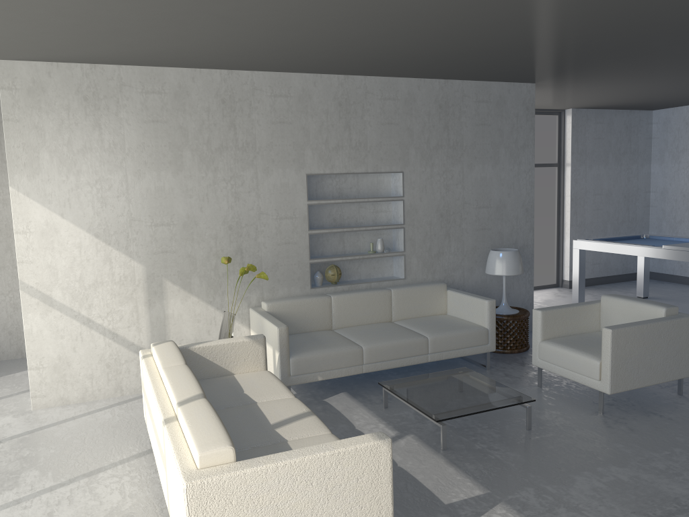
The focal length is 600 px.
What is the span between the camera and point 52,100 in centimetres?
424

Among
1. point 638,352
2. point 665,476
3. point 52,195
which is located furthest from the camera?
point 52,195

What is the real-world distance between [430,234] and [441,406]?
2.21m

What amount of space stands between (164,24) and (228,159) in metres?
1.52

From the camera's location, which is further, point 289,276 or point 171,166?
point 289,276

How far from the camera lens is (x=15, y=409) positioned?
14.5 ft

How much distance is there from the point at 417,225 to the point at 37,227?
313cm

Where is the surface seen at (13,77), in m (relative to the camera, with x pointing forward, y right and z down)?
(4.13, -2.29, -1.25)

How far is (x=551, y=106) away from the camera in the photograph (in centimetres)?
779

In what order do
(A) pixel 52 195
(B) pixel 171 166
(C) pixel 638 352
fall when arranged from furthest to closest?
(B) pixel 171 166 → (A) pixel 52 195 → (C) pixel 638 352

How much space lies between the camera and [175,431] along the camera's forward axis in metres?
2.46

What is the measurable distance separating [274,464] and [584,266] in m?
5.95

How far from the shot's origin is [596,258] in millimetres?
8615

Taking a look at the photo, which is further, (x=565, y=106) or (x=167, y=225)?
(x=565, y=106)

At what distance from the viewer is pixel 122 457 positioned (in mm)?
3571

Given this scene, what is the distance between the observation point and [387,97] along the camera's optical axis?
5.26m

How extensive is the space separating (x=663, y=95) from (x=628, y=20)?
4.16 meters

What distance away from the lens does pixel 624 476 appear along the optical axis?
3.15 metres

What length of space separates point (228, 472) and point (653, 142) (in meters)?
8.70

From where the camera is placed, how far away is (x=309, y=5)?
308cm

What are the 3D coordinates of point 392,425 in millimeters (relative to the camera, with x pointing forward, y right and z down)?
(3916, 316, 1093)

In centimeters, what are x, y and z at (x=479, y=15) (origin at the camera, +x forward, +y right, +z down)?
(337, 76, -137)

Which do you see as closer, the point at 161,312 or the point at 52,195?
the point at 52,195
